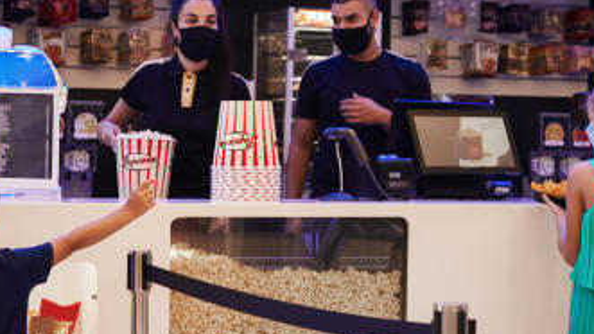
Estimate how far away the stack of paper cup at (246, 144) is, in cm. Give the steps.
Edges: (246, 100), (246, 202)
True size: about 30.1 cm
Size in pixels = 202 - 100 = 102 px
Focal length: about 1510 px
Depth = focal length * true size / size in pixels = 1510 * 30.1 / 102 = 445.6 cm
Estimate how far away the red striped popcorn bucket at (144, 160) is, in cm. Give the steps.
Edges: (159, 132), (159, 198)
True size: about 18.7 cm
Size in pixels = 198 - 132 = 66 px
Depth = focal length * true size / size in pixels = 1510 * 18.7 / 66 = 427.8 cm
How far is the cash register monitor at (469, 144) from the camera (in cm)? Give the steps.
Edges: (409, 137), (513, 139)
True size: about 33.8 cm
Size in pixels = sqrt((513 - 409)^2 + (139 - 137)^2) = 104 px
Depth = focal length * true size / size in pixels = 1510 * 33.8 / 104 = 490.7 cm
